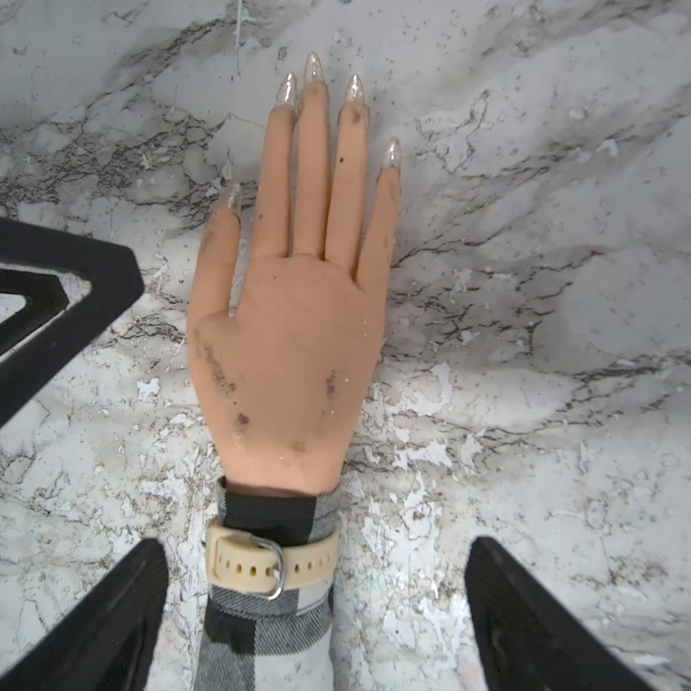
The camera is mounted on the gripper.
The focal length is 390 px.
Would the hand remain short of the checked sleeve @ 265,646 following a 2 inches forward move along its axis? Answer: no
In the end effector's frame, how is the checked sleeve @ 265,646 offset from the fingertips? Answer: 0.6 inches to the left, 2.9 inches down and 0.8 inches forward
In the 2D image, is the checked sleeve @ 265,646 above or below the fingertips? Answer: below
